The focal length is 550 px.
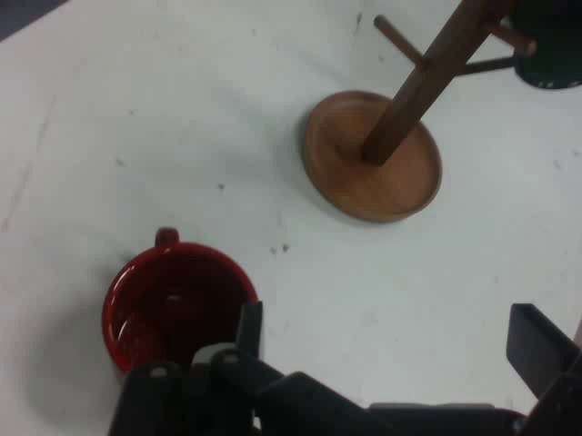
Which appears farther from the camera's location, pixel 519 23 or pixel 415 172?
pixel 415 172

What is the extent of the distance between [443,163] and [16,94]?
0.422 meters

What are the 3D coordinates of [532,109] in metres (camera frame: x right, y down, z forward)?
(0.297, -0.134, 0.685)

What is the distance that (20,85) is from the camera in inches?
19.08

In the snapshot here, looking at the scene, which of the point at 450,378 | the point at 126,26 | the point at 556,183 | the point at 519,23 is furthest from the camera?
the point at 556,183

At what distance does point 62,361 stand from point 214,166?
20.9 centimetres

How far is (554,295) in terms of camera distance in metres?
0.563

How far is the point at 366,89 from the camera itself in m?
0.616

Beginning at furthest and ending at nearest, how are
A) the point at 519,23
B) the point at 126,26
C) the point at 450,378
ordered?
the point at 126,26
the point at 450,378
the point at 519,23

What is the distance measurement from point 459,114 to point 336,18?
0.184m

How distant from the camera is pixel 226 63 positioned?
56.9cm

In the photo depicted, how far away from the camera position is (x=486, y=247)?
56.5 cm

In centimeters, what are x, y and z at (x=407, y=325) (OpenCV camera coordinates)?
(10.5, 9.8, 49.7)

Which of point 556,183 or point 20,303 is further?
point 556,183

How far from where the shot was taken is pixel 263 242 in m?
0.490

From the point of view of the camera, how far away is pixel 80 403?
389mm

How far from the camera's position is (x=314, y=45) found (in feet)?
2.035

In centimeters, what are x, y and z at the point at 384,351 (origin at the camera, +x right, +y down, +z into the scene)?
(8.0, 11.6, 47.9)

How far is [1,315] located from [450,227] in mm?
410

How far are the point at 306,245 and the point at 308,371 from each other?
11.3cm

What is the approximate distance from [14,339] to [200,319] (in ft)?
0.431

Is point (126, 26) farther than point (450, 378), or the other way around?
point (126, 26)

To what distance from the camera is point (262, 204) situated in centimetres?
50.7
